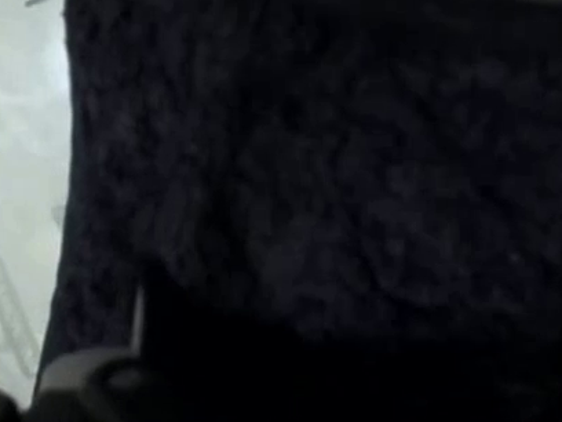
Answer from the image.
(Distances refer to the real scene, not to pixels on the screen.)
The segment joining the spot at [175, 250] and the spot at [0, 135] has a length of sixty-seven millimetres.
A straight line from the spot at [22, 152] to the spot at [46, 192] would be ten millimetres long.
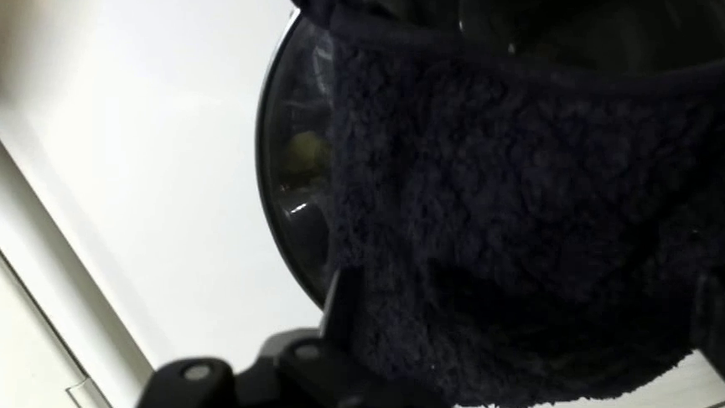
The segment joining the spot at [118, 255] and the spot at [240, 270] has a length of seventy-nine millimetres.
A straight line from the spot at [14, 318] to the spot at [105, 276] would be sixty-nine millimetres long.
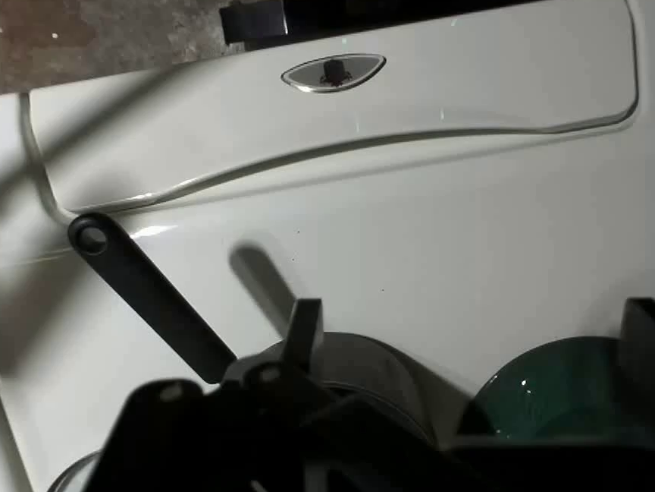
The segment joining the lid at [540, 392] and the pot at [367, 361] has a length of one hundred seventy-three millimetres.
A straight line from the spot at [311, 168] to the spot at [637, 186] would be two hundred seventy-seven millimetres long.
